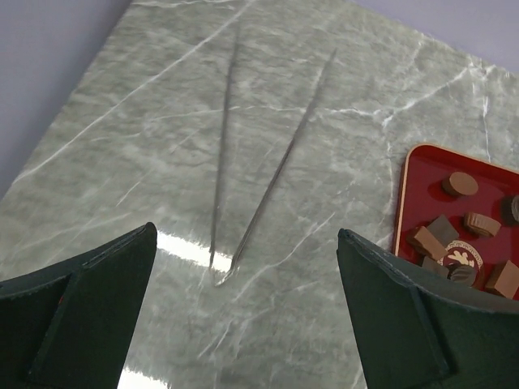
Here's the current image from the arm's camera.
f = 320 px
Input: Within the frame, could more equal-width items be lined up side by side to the left of the red tray at pixel (430, 162) than to its right?
[A] yes
[B] no
Output: A
Input: Turning the photo upside down by spinning it 180 degrees, on which side would the red tray at pixel (430, 162) appear, left or right?
[A] right
[B] left
Output: B
